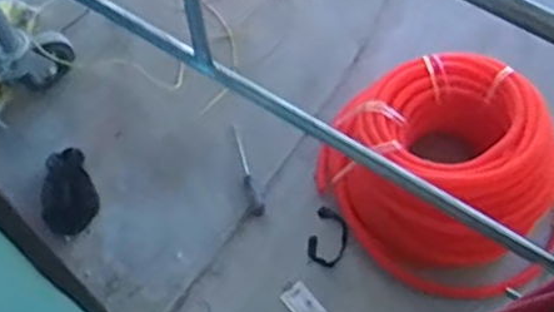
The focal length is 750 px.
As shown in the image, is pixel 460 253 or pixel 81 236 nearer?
pixel 460 253

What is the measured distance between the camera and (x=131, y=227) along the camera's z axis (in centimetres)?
158.1

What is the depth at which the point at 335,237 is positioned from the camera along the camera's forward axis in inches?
61.81

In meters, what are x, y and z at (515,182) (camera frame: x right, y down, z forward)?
(0.467, 0.052, 1.478)

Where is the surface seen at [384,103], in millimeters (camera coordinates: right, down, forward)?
(218, -106, 1530)

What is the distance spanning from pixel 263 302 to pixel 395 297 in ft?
0.869

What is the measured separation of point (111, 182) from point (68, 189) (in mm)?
130

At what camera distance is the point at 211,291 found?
4.983 ft

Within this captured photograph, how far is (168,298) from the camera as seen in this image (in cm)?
151.3

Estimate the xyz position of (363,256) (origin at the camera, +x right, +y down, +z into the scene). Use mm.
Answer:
(176, 205, 1534)

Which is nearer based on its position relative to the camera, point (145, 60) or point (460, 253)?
point (460, 253)

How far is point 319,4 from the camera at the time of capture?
1750mm

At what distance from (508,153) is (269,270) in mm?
529

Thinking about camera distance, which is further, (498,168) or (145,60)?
(145,60)

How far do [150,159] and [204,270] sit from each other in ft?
0.950

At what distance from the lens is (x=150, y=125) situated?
1.690 m

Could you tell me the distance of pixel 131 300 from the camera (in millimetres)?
1523

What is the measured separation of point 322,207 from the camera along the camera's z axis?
1.600 metres

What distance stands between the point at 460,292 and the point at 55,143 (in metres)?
0.933

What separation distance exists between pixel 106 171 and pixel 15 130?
0.238m

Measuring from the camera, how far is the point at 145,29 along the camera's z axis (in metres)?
1.142
